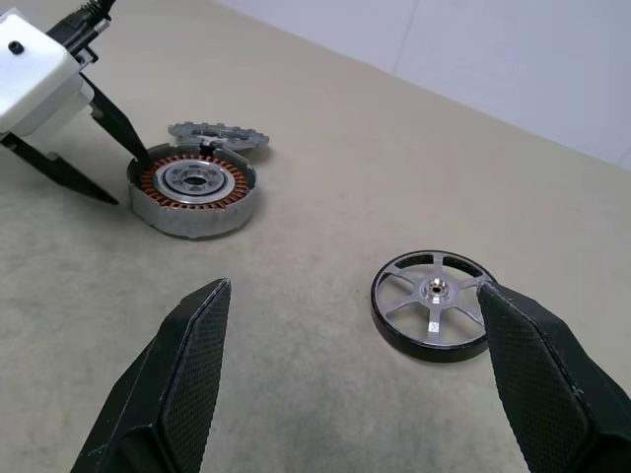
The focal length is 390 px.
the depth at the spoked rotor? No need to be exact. approx. 0.24 m
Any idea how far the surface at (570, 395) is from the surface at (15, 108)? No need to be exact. approx. 0.21 m
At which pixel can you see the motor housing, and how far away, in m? (192, 190), 0.28 m
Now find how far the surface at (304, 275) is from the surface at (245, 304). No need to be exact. approx. 0.05 m
